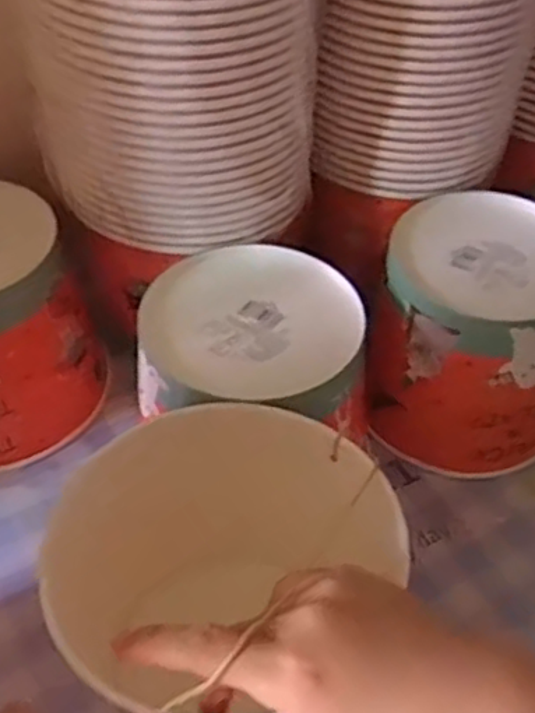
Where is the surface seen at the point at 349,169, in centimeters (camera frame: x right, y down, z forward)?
(5.8, -12.8, 56.0)

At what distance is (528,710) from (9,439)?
0.376 metres

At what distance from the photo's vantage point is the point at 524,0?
0.486m

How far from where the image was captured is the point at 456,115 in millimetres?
523

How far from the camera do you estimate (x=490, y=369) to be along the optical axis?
500mm

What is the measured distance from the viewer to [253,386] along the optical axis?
44.3 centimetres

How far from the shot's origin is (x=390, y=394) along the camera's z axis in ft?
1.823

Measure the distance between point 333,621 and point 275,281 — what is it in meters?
0.252

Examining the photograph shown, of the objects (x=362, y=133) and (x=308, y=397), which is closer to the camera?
(x=308, y=397)

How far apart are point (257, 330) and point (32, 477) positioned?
196 mm

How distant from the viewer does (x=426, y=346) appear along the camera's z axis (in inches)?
20.16

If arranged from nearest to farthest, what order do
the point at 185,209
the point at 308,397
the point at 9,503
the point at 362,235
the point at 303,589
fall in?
the point at 303,589 < the point at 308,397 < the point at 185,209 < the point at 9,503 < the point at 362,235

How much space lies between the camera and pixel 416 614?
31.9 centimetres

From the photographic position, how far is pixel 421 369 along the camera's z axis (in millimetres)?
526

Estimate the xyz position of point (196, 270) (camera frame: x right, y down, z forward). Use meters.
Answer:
(-0.043, -0.052, 0.500)

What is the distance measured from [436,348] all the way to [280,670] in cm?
27.2

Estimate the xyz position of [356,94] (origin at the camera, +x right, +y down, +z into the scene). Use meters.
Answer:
(0.058, -0.168, 0.522)

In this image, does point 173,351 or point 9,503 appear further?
point 9,503

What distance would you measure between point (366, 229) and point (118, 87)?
22.2 centimetres

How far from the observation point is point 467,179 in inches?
22.04

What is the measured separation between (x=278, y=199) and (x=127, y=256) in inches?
4.26

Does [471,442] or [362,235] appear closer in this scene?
[471,442]

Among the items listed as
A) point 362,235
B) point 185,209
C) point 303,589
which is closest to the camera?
point 303,589
